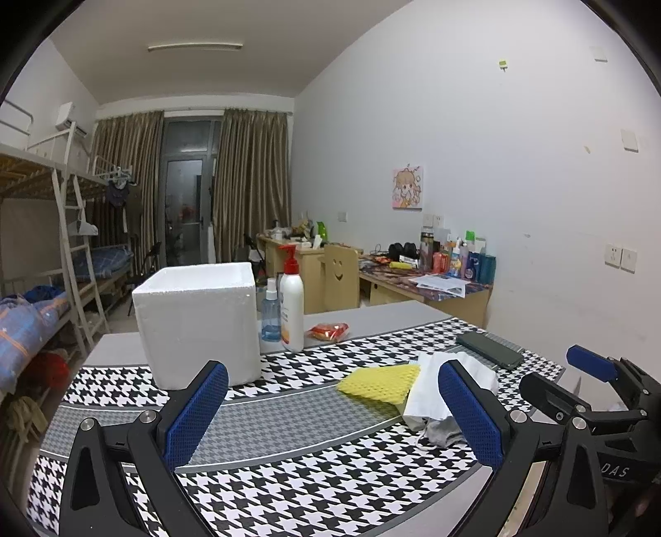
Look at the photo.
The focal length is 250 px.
distance pixel column 351, row 154 and pixel column 300, row 208
a) 6.7 feet
b) 4.8 feet
b)
i need the depth for pixel column 374, row 324
a) 2.0 feet
b) 1.0 feet
a)
Quick one: depth of pixel column 351, row 154?
a) 13.0 feet
b) 7.2 feet
c) 4.0 feet
d) 23.5 feet
b)
